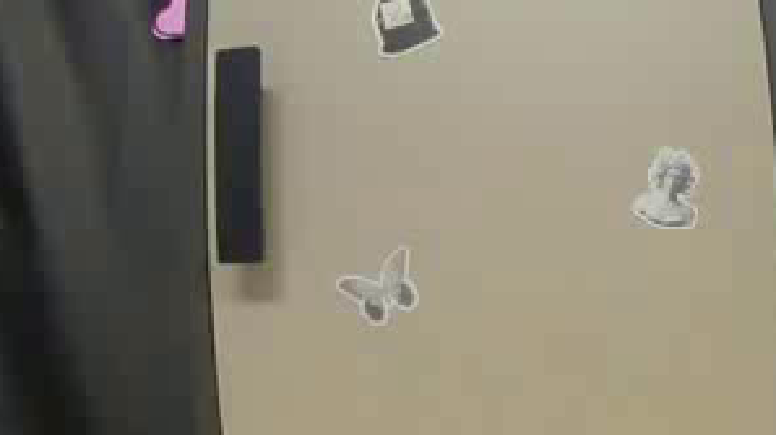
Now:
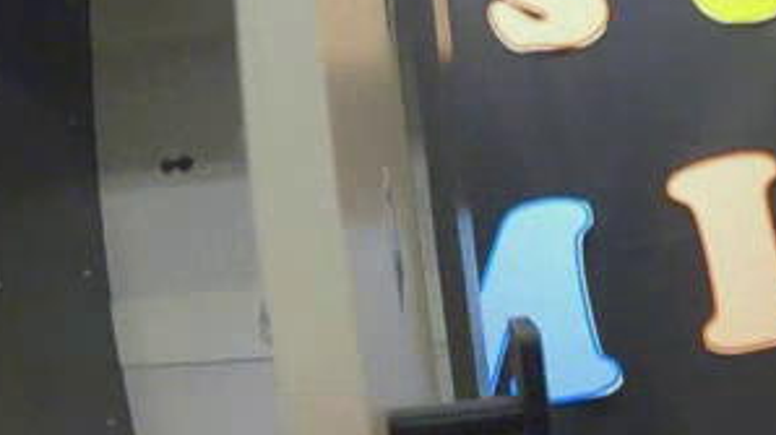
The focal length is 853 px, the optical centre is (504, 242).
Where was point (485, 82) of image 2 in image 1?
hidden
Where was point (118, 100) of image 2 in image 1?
out of view
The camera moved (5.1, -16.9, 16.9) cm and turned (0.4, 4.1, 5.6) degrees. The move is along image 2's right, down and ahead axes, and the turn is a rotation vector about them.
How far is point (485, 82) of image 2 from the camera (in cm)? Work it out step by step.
In image 1: hidden, so can't triangulate
Depth ≈ 116.3 cm
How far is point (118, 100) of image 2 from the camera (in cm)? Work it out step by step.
In image 1: out of view, so can't triangulate
Depth ≈ 79.5 cm
